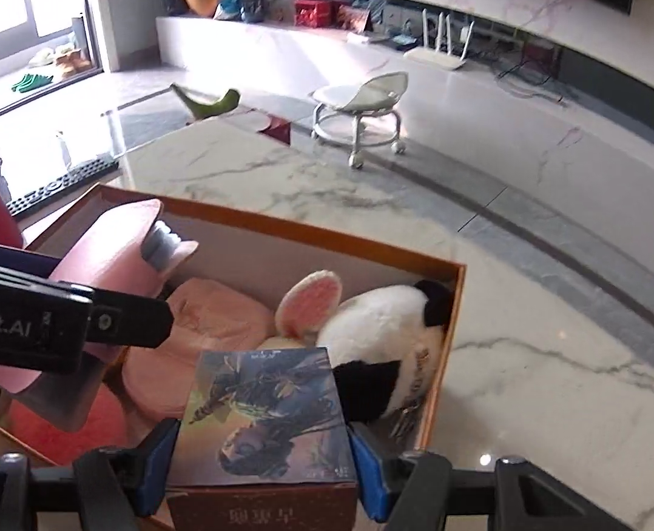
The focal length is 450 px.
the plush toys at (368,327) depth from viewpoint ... 0.253 metres
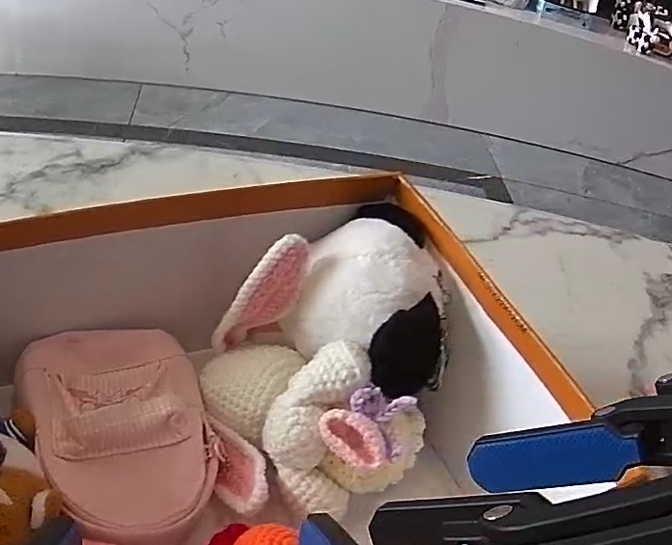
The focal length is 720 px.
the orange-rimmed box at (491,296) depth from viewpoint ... 0.335 metres
